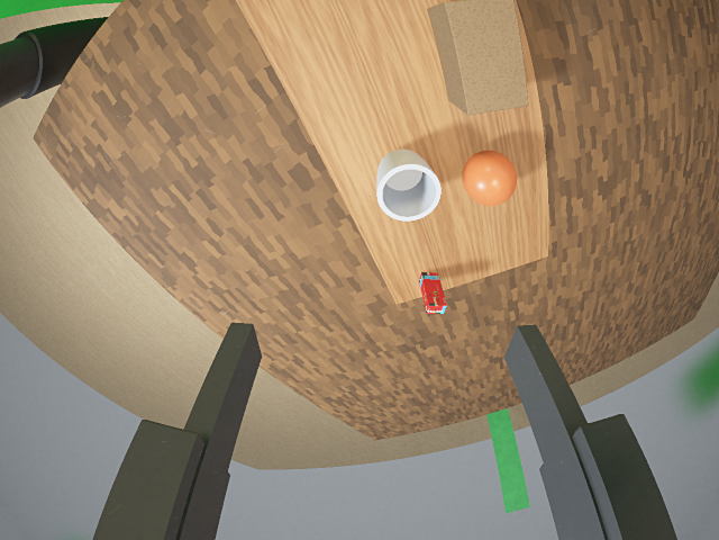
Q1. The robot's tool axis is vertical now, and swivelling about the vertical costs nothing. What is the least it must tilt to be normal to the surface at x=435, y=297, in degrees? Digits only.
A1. 90

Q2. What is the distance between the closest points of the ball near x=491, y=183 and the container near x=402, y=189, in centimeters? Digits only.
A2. 3

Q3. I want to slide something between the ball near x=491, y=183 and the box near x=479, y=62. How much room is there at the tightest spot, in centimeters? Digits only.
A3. 5

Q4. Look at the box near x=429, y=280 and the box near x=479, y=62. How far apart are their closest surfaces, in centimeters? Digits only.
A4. 22

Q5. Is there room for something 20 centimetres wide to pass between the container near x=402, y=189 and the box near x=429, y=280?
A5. Nope.

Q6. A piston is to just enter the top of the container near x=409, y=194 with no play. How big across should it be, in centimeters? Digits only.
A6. 5

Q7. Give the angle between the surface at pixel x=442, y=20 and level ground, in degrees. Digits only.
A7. 90

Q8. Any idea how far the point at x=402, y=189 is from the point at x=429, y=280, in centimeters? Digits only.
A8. 13

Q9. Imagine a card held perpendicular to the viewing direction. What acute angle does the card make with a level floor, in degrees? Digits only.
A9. 42

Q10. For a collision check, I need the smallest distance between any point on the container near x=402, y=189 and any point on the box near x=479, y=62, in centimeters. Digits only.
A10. 6

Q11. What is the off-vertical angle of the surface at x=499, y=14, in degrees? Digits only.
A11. 90

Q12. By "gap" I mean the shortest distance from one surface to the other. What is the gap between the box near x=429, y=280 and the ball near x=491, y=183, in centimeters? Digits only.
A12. 13

